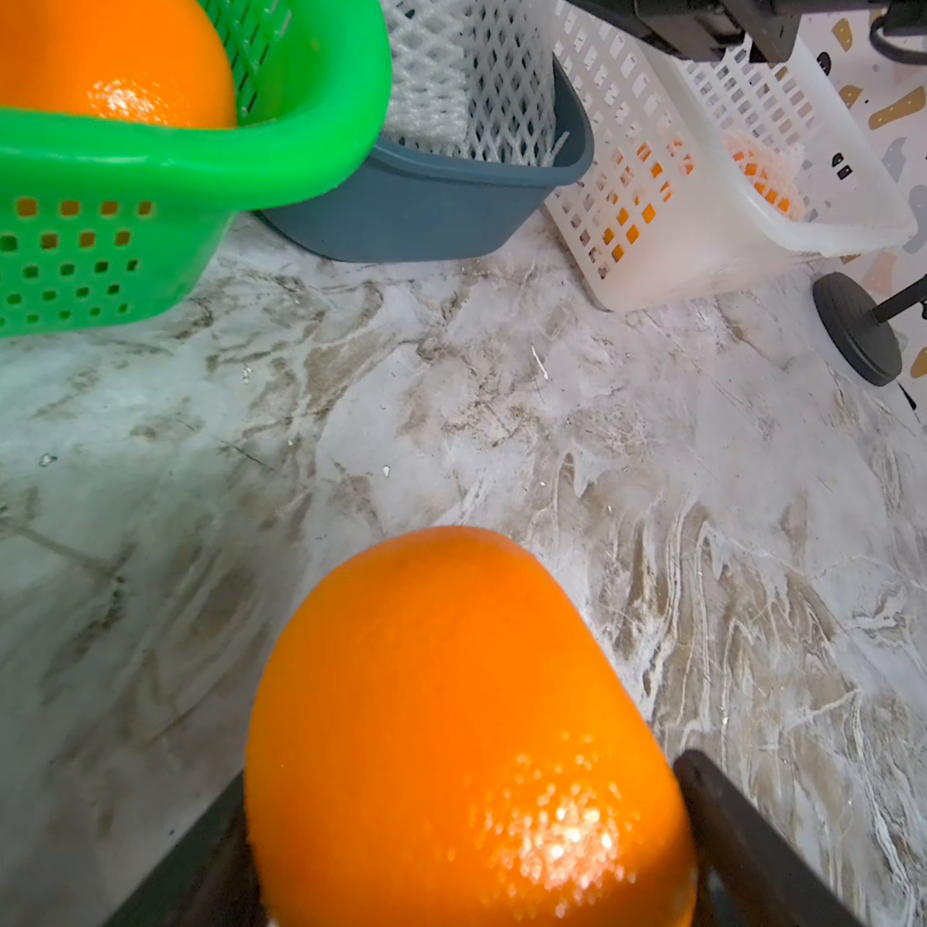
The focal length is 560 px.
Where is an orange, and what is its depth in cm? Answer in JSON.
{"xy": [463, 793], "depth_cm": 6.6}
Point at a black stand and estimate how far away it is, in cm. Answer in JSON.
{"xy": [854, 318], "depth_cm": 51.3}
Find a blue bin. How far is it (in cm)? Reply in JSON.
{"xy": [419, 208], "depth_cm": 20.5}
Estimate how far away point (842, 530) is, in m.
0.378
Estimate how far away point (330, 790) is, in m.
0.068
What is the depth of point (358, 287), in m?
0.232
